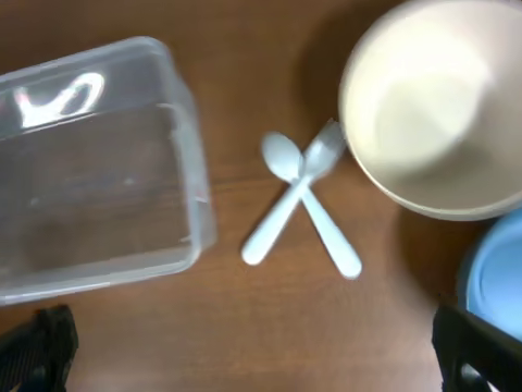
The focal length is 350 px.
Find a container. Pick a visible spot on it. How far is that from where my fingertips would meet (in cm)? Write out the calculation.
Where the fingertips would meet: pixel (245, 324), depth ≈ 9.5 cm
Container: pixel (57, 199), depth ≈ 39.7 cm
Forward = object depth − fingertip depth = 39.7 − 9.5 = 30.2 cm
Right of the fingertips ≈ -21.3 cm
Down from the fingertips ≈ -2.9 cm
Total distance = √(forward² + right² + down²) = √(30.2² + (-21.3)² + (-2.9)²) = 37.1 cm
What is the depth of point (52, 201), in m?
0.40
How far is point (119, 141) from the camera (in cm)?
38.6
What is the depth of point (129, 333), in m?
0.38
